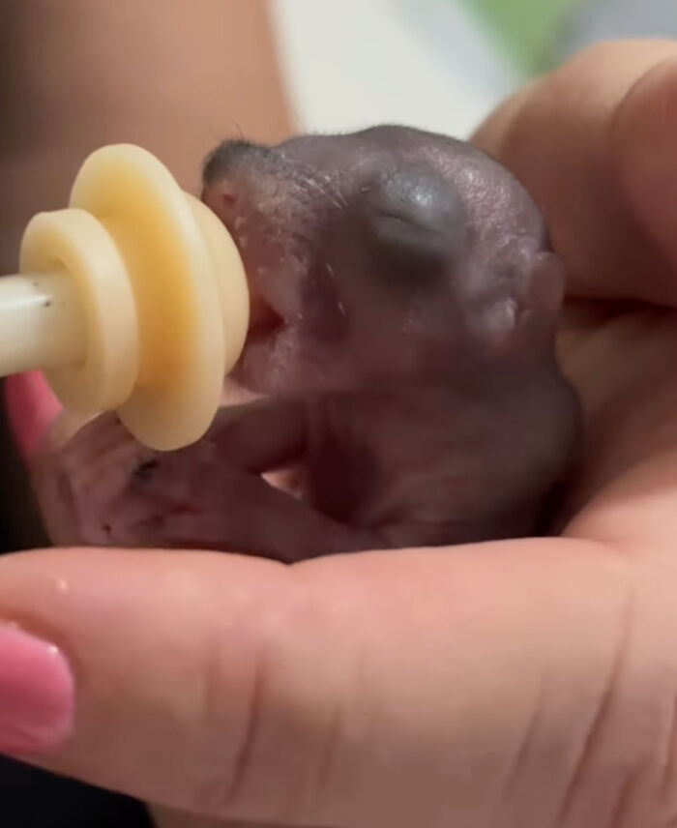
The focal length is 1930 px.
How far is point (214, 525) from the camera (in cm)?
15.2
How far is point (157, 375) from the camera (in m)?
0.129
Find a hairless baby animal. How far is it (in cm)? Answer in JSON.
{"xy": [360, 362], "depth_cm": 15.2}
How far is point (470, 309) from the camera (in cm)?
15.5
